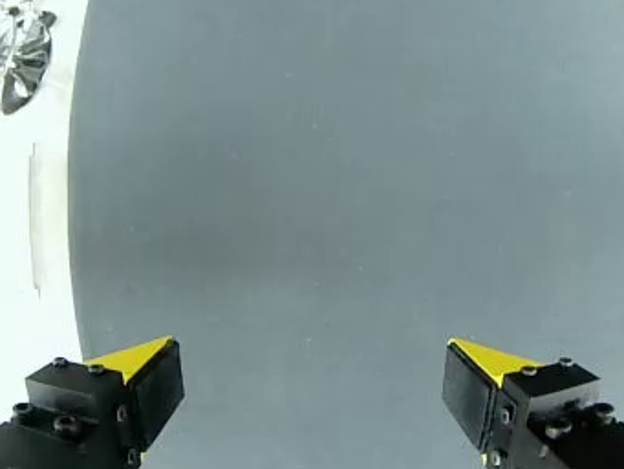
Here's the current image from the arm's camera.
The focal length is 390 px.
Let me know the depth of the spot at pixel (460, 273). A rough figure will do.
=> Estimated at 32 centimeters.
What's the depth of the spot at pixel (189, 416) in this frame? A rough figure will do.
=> The depth is 33 centimeters.
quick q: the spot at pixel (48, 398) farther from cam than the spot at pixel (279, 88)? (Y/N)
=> N
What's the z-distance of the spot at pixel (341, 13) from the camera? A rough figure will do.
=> It's roughly 30 centimeters from the lens.
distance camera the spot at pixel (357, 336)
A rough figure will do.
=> Close to 33 centimeters.
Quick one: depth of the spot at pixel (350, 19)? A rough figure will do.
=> The depth is 30 centimeters.
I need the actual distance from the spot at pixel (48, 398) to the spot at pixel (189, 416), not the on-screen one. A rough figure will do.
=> The distance is about 31 centimeters.
